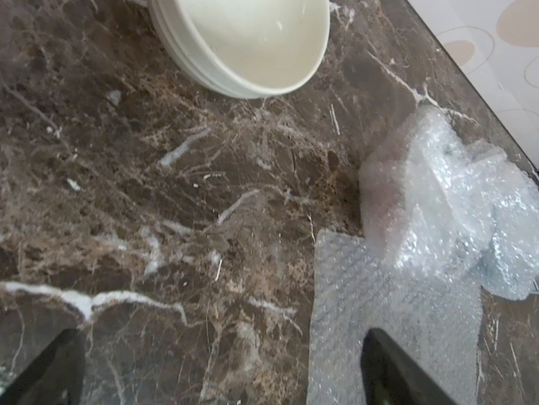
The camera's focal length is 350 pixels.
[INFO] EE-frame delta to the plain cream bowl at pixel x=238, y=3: 1.2 centimetres to the right / 6.4 centimetres up / 18.8 centimetres forward.
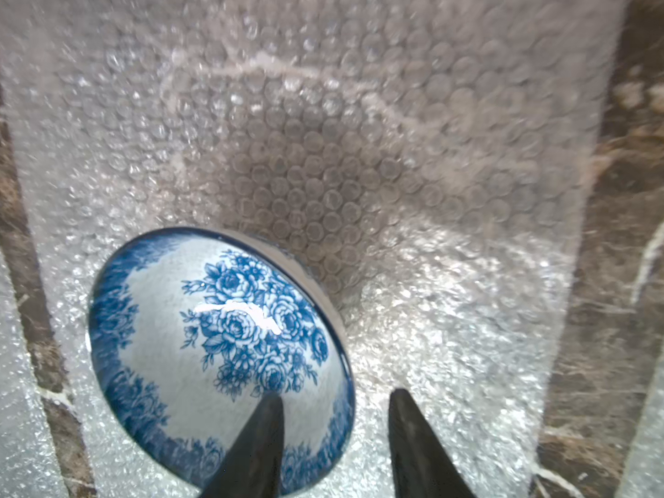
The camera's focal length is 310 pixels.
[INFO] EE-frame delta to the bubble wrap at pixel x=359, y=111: 1.0 centimetres to the right / 7.1 centimetres up / 9.0 centimetres forward.
